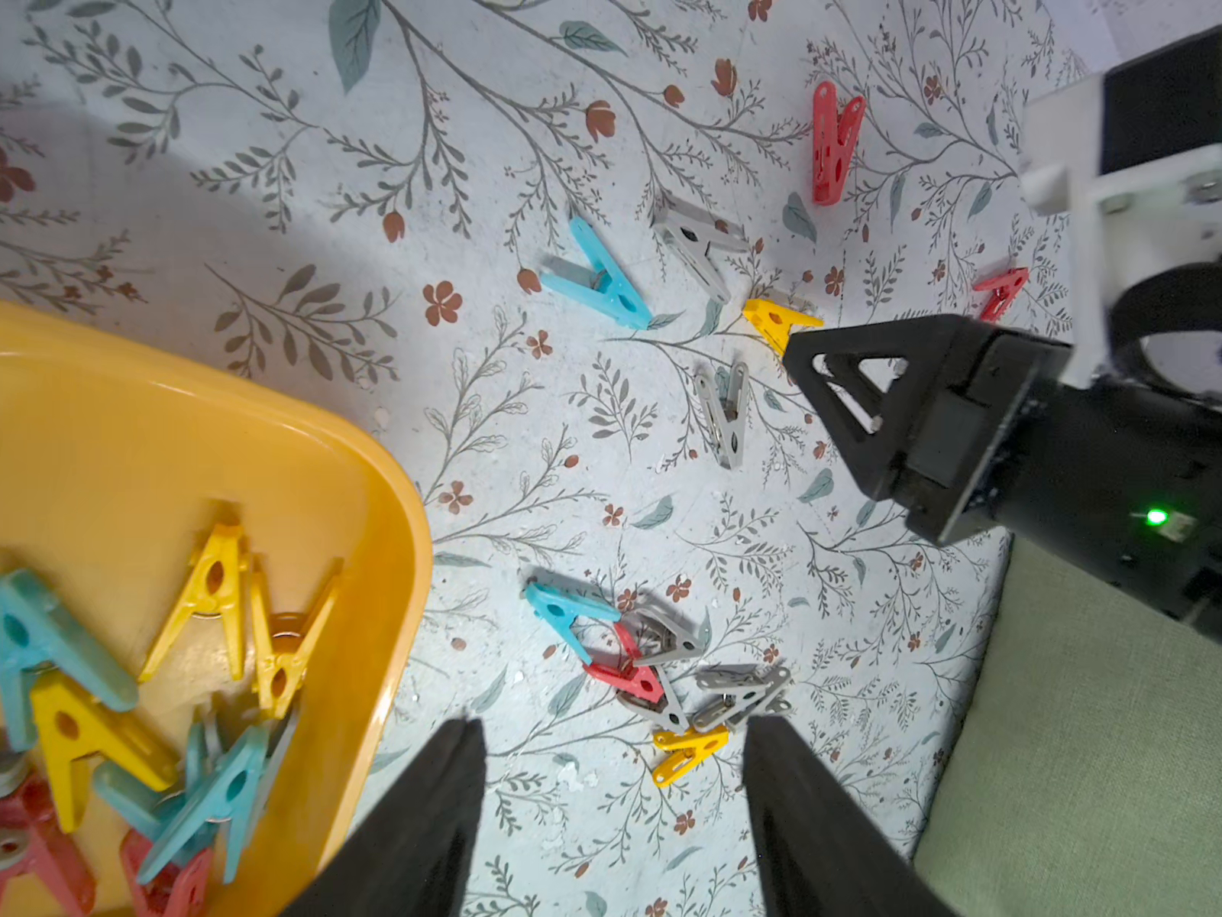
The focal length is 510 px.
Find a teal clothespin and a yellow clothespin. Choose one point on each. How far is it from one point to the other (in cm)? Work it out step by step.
Teal clothespin: at (222, 797), depth ~ 18.8 cm
Yellow clothespin: at (79, 730), depth ~ 17.4 cm
Gap across the image ~ 4.8 cm
Depth gap = 18.8 - 17.4 = 1.4 cm
Distance = sqrt(gap across the image**2 + depth gap**2) = sqrt(4.8**2 + 1.4**2) = 5.0 cm
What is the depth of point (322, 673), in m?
0.209
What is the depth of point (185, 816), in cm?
18.7
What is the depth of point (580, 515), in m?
0.267
